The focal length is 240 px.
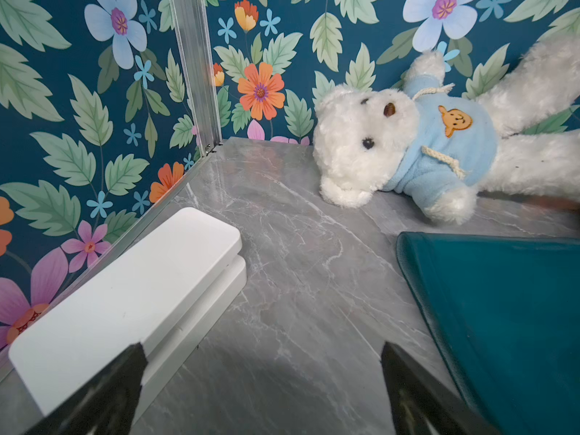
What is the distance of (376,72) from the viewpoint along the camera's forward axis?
373 millimetres

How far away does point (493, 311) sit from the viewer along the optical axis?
20.8cm

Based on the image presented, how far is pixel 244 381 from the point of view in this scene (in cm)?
16.8

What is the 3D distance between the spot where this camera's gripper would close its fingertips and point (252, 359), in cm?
10.0

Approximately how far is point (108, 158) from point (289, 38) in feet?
0.99

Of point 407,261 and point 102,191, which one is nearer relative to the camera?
point 407,261

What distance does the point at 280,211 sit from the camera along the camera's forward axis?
0.30 metres

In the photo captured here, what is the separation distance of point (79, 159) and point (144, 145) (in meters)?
0.09

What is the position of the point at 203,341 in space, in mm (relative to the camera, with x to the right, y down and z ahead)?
(-69, 92, 186)

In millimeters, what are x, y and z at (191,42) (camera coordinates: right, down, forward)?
(-157, -259, 373)

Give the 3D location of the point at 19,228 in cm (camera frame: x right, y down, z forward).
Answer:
(-25.3, 1.0, 20.4)

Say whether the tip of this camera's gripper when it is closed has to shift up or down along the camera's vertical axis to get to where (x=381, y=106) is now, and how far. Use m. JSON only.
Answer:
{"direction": "up", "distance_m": 0.158}

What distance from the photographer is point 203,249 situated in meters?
0.18

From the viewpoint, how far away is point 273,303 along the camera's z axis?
0.21 m

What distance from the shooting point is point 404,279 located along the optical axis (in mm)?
237

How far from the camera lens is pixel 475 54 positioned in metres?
0.34

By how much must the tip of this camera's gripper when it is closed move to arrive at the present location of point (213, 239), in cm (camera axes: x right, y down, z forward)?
(-5.2, -3.4, 9.0)

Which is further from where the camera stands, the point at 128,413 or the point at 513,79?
the point at 513,79

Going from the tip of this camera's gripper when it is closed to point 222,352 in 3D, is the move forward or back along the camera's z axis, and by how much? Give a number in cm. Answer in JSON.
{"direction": "forward", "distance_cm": 8.6}

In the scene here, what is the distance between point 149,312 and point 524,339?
26.8cm

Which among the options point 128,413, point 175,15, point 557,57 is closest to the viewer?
point 128,413

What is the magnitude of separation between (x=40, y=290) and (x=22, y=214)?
0.08 metres

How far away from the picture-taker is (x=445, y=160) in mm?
263

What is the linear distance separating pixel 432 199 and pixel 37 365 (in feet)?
1.07

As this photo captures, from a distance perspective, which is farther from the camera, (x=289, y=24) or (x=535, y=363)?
(x=289, y=24)

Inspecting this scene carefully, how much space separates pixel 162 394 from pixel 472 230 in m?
0.33

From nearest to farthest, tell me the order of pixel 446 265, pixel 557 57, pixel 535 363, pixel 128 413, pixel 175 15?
pixel 128 413 < pixel 535 363 < pixel 446 265 < pixel 557 57 < pixel 175 15
